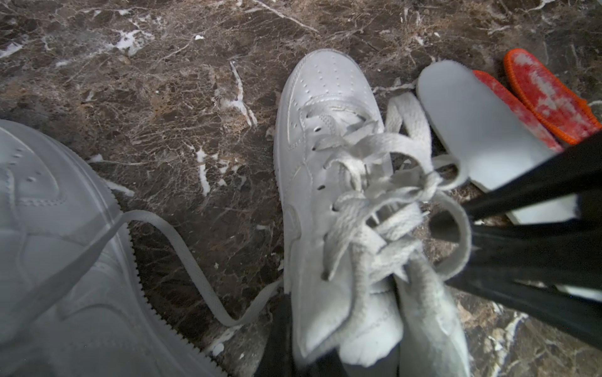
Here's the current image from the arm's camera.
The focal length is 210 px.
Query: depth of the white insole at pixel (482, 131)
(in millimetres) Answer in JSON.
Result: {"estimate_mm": 219}
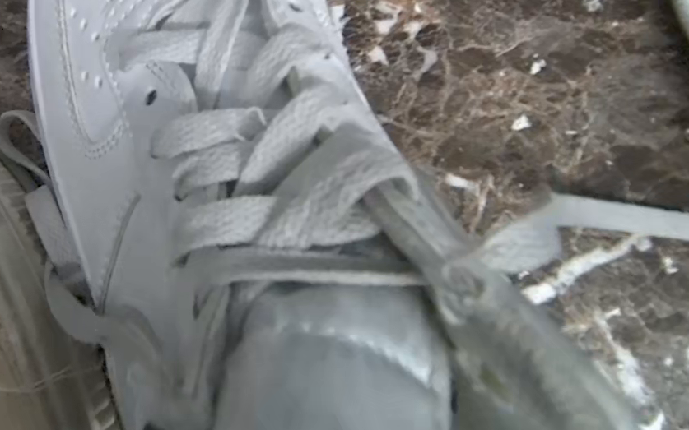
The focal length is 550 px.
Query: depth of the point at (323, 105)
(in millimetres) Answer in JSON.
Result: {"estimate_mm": 111}
